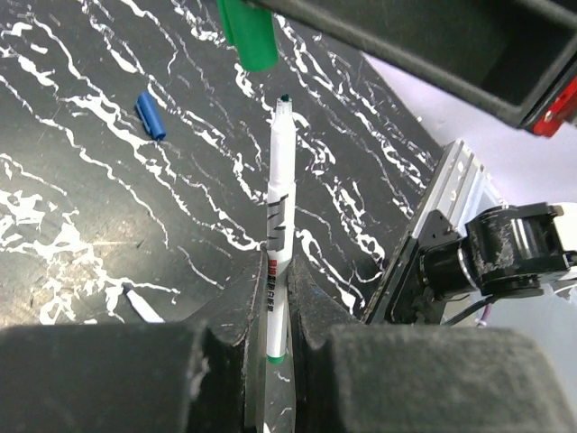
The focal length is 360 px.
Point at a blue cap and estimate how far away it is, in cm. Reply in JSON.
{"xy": [145, 103], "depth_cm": 30.6}
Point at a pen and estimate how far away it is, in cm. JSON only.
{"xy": [283, 130], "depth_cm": 11.2}
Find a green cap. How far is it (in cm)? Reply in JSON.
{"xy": [247, 24], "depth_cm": 8.7}
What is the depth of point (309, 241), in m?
0.363
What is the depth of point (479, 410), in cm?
2.9
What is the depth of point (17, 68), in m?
0.270
